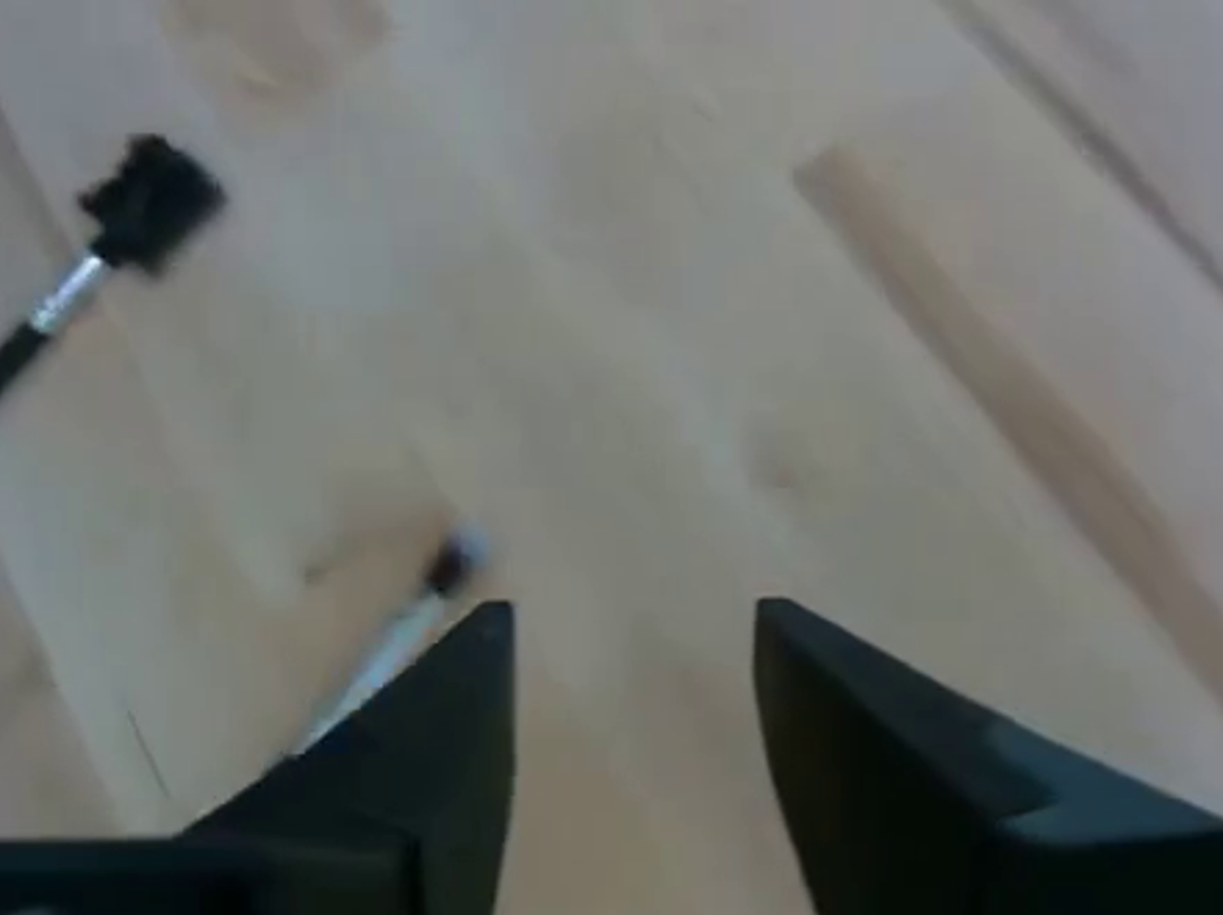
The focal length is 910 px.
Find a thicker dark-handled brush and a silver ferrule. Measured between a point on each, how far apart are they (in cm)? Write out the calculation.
Thicker dark-handled brush: at (148, 206), depth ≈ 19.2 cm
Silver ferrule: at (62, 303), depth ≈ 19.6 cm
Gap across the image ≈ 2.9 cm
Depth gap = 19.6 − 19.2 = 0.4 cm
Distance = √(gap across the image² + depth gap²) = √(2.9² + 0.4²) = 2.9 cm
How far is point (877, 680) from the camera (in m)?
0.08
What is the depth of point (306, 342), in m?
0.18
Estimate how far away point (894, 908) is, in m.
0.07
